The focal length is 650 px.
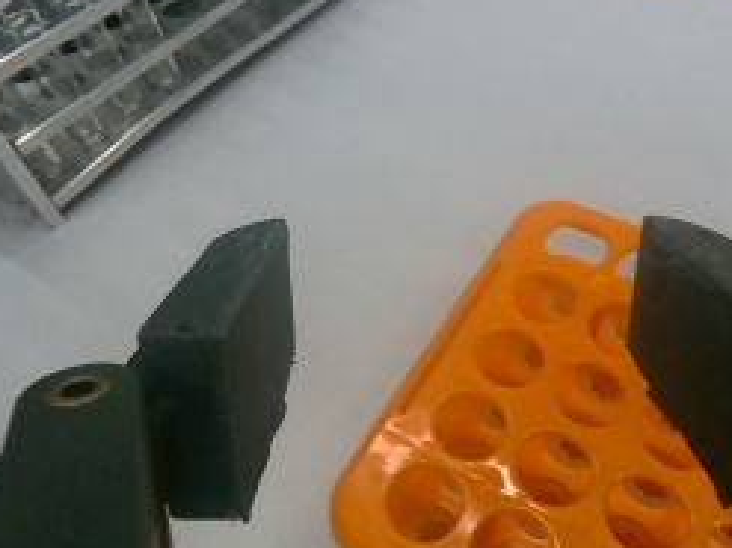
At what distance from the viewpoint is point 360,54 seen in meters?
0.347

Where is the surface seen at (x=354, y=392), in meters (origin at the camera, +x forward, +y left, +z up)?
(0.222, 0.004, -0.041)

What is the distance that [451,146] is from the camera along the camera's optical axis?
293 mm

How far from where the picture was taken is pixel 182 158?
0.311 m

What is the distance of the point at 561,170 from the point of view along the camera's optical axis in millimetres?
276

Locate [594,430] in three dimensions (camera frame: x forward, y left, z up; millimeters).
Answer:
(153, -56, -38)

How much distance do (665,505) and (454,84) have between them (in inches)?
9.21

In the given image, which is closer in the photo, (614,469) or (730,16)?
(614,469)

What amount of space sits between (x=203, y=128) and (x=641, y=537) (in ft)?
0.869

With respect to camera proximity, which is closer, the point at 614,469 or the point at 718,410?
the point at 718,410

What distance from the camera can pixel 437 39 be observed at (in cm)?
34.8

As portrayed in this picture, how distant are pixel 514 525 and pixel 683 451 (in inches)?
1.78

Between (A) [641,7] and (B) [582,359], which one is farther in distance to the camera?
(A) [641,7]

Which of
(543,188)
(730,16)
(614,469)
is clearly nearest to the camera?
(614,469)

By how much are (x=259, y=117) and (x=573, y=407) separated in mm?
224

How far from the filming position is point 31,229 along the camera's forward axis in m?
0.292

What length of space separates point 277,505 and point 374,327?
0.230 ft

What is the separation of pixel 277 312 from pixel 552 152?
220 millimetres

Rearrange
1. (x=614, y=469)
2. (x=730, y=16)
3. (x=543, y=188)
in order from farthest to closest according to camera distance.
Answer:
(x=730, y=16) > (x=543, y=188) > (x=614, y=469)

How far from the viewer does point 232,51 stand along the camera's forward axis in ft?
1.092

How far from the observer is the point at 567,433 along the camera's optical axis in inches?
6.04

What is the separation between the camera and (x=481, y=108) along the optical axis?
0.308 metres

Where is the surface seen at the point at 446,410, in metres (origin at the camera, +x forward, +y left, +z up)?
(0.163, -0.021, -0.035)
